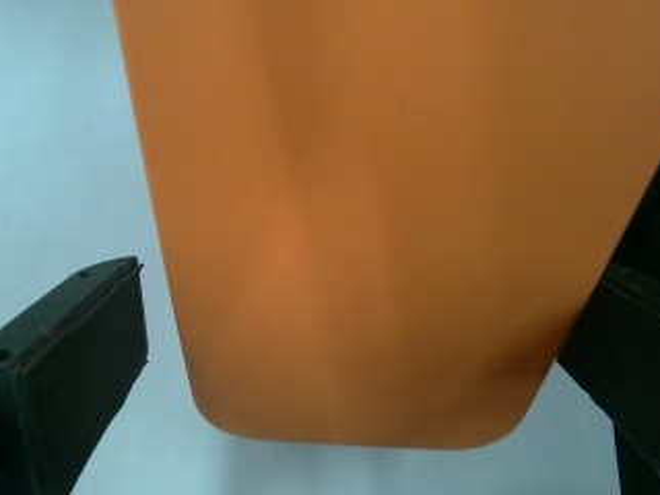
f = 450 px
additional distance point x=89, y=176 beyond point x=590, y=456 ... 1.3 inches.
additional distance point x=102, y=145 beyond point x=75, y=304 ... 4.2 inches.
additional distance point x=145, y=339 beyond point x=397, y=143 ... 1.1 inches.
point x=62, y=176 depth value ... 6.7 inches.
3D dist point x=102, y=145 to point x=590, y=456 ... 7.9 inches.
